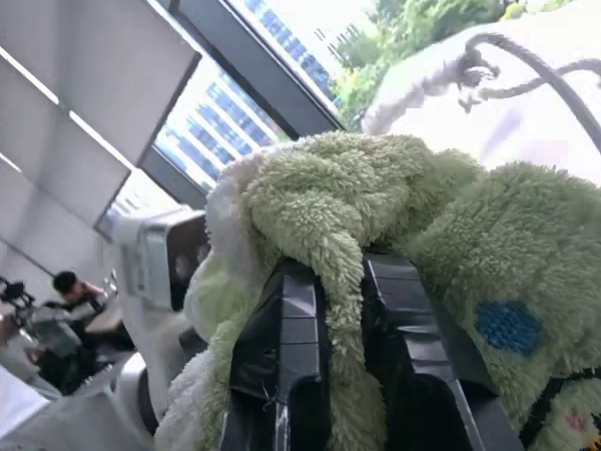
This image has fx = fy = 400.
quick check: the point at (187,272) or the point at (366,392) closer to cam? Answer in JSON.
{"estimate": "point at (366,392)"}
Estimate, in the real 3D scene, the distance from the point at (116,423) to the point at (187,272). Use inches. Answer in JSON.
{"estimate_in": 3.9}
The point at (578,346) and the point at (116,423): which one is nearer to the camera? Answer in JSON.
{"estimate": "point at (578,346)"}
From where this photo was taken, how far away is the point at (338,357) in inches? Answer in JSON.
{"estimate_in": 2.7}
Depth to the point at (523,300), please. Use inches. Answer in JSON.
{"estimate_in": 2.9}
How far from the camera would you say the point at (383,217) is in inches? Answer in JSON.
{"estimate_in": 3.4}
